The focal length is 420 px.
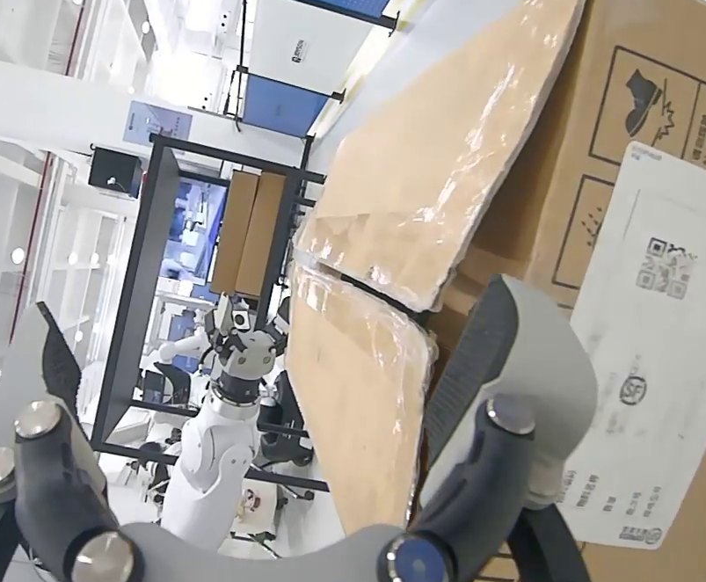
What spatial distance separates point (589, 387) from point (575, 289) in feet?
0.199

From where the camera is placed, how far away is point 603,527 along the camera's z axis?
16.3 cm

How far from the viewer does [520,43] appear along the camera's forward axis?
0.505 ft

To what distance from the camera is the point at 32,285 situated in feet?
16.917

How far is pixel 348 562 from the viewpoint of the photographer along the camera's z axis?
0.209 feet

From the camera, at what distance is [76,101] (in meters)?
3.704

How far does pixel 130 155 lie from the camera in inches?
153.87

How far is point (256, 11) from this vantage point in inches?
97.11

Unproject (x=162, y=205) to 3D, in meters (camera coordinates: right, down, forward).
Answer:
(-0.473, -0.201, 0.996)

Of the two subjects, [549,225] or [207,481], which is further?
[207,481]

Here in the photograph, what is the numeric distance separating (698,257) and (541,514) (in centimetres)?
11.4

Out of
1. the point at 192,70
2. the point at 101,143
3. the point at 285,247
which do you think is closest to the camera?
the point at 285,247

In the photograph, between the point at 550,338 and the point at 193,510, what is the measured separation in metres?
0.604

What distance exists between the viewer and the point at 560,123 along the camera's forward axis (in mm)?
134

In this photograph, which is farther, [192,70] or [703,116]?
[192,70]

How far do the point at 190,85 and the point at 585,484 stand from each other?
638.5 centimetres

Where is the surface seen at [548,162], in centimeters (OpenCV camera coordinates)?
(5.9, -3.8, 13.6)

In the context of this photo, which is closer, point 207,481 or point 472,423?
point 472,423

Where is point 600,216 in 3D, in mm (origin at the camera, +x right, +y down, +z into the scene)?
(75, -22, 139)

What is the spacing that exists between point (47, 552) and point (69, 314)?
6908mm

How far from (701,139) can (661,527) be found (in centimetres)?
13.7

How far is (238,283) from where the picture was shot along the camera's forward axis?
977 millimetres

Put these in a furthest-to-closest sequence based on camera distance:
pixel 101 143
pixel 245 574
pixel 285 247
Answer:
pixel 101 143 → pixel 285 247 → pixel 245 574
